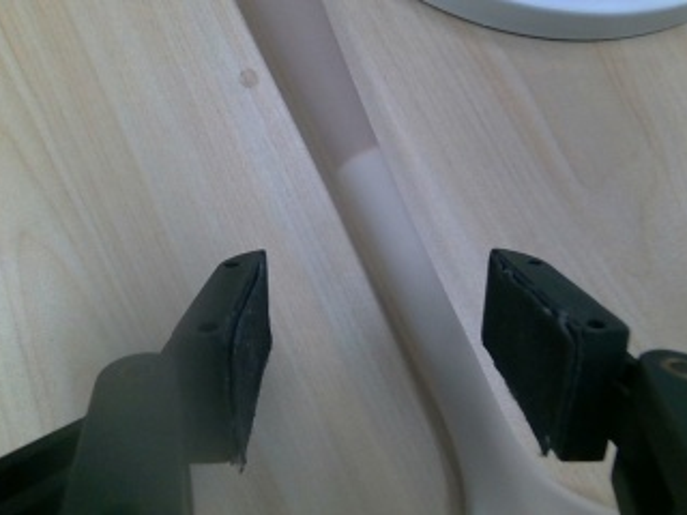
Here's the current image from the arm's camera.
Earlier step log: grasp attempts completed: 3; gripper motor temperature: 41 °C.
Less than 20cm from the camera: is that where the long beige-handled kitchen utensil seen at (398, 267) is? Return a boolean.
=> True
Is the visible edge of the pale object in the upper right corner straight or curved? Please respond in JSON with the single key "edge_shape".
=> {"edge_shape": "curved"}
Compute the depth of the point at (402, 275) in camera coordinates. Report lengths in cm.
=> Depth: 14.0cm.
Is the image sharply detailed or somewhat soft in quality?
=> The image is somewhat soft, with limited fine detail.
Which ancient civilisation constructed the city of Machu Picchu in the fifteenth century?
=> The Inca civilisation
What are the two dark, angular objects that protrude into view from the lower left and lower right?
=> Gripper fingers
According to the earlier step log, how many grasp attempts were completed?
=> Three grasp attempts were completed.
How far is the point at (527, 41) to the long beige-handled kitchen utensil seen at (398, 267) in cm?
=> Best guess: 8.7cm.
